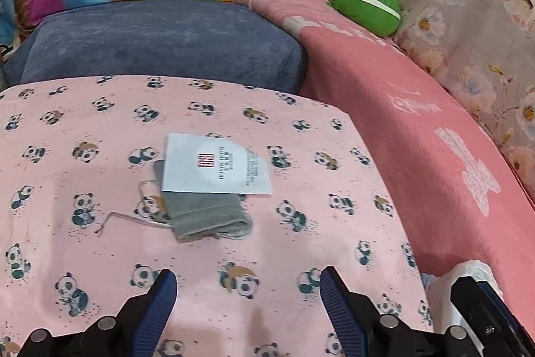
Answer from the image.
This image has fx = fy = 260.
Which direction in the image, down or up, should the white Boyin Hotel packet located at (198, 163) be moved toward the blue cushion located at (163, 37)?
(1) down
(2) up
2
Considering only horizontal position, should the blue cushion located at (163, 37) be moved right or left to be centred in the frame?
(1) right
(2) left
1
To get the white Boyin Hotel packet located at (198, 163) over to the blue cushion located at (163, 37), would it have to move closer to the camera or farther from the camera?
(1) farther
(2) closer
1
